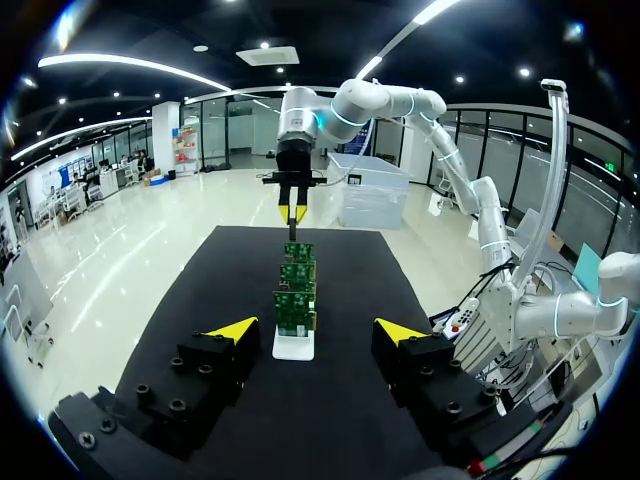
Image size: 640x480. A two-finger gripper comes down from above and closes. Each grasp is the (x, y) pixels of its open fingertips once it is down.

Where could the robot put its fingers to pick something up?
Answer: [[267, 304], [321, 306]]

